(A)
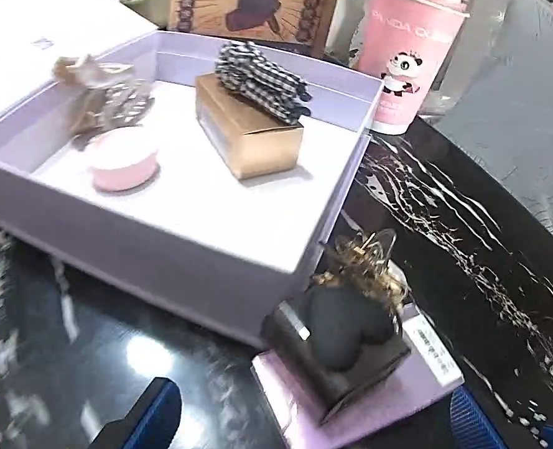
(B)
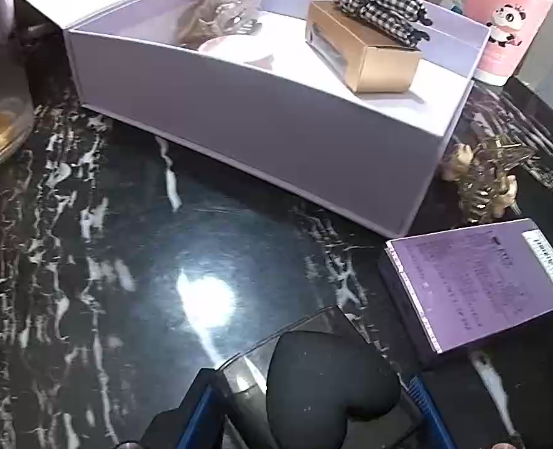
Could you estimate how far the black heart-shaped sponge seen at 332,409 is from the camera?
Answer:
7.9 cm
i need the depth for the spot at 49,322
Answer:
13.3 cm
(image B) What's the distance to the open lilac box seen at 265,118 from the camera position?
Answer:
16.3 cm
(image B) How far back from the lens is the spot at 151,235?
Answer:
16.3 cm
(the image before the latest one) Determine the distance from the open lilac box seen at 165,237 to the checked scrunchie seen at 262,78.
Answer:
13.7 cm
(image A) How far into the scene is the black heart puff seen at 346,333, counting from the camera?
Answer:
13.0 cm
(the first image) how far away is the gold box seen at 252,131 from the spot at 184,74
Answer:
16.5 cm
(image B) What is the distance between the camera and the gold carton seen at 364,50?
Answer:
21.8 cm
